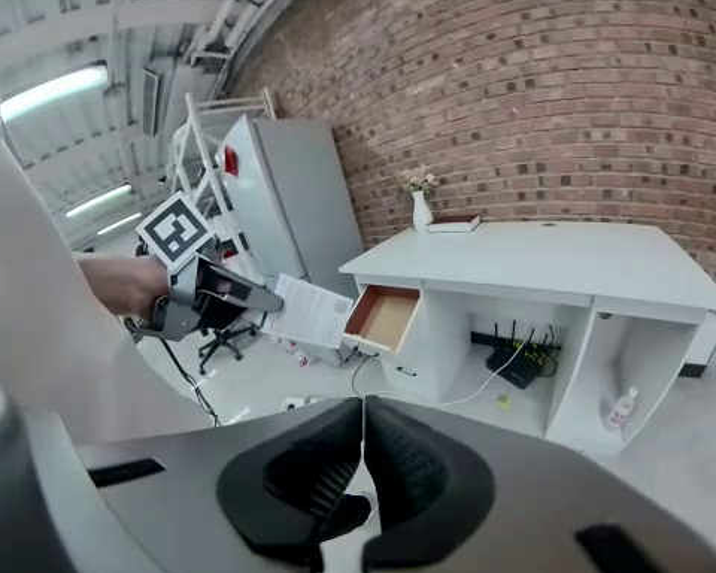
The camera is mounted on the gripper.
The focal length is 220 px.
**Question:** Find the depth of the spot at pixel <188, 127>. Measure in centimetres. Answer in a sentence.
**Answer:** The spot at pixel <188, 127> lies at roughly 121.2 centimetres from the camera.

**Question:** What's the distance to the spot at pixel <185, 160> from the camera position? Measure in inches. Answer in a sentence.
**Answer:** Along the camera's viewing axis, the spot at pixel <185, 160> is 69.8 inches out.

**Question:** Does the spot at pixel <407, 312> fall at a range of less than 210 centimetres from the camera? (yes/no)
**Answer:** yes

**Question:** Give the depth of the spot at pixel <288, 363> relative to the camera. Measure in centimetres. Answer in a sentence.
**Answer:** Relative to the camera, the spot at pixel <288, 363> sits at a depth of 173.7 centimetres.

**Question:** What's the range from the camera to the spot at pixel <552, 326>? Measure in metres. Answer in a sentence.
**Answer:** The range from the camera to the spot at pixel <552, 326> is 0.930 metres.

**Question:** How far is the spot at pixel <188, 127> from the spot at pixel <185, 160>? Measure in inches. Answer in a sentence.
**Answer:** The actual distance between the spot at pixel <188, 127> and the spot at pixel <185, 160> is close to 29.9 inches.

